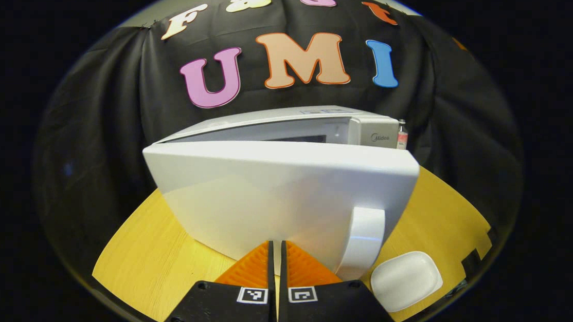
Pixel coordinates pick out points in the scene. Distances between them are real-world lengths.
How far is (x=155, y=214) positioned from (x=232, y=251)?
345 millimetres

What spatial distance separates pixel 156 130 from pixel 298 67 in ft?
2.428

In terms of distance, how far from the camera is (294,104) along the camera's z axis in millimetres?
624

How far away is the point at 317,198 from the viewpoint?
10.4cm

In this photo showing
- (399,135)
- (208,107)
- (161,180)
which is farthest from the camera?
(208,107)

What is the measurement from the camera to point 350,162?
0.090 metres

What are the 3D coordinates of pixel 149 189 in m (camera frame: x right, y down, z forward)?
(-0.726, 0.154, 0.640)

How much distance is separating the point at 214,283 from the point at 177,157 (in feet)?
0.459

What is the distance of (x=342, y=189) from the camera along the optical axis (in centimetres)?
9.5

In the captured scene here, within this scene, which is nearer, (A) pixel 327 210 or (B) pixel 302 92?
(A) pixel 327 210

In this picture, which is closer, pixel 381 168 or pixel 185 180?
pixel 381 168

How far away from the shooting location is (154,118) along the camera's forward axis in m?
0.600

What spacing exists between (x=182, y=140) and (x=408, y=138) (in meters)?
0.929

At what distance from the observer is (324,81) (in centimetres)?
57.6

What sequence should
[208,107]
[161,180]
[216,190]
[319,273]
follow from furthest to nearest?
[208,107] → [161,180] → [216,190] → [319,273]

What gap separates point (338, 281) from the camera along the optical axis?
7.2cm

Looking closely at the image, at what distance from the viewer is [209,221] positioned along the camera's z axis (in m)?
0.181

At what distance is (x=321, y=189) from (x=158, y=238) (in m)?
0.416

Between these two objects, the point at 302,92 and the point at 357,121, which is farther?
the point at 302,92

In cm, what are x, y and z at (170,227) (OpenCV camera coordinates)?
(-29.4, 18.8, 30.8)

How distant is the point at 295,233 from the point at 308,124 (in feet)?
0.529

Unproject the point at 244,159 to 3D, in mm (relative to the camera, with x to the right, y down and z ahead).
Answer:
(-30, -1, 112)

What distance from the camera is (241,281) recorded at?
0.070 m
